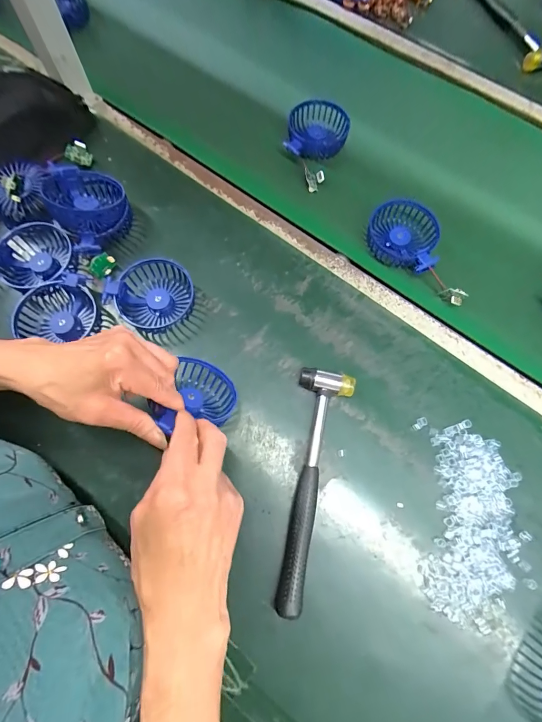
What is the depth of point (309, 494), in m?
0.35
